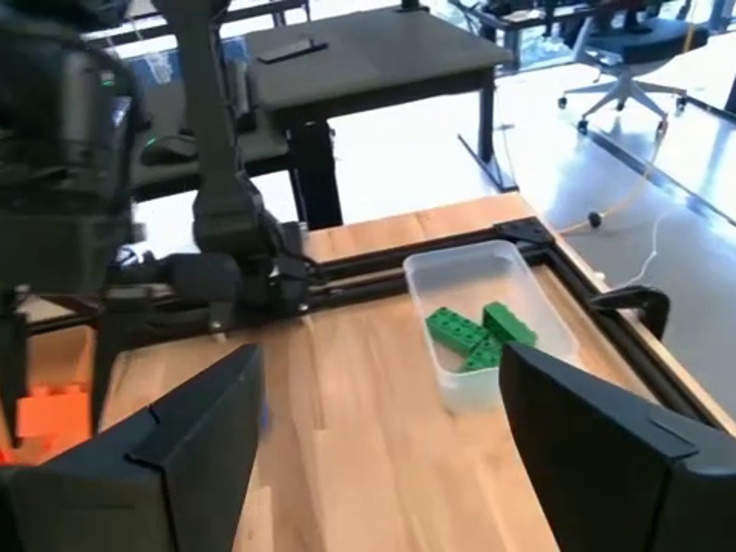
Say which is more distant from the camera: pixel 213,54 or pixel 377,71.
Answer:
Pixel 377,71.
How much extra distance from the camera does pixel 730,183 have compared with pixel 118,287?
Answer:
84.4 inches.
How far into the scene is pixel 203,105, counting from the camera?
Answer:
18.9 inches.
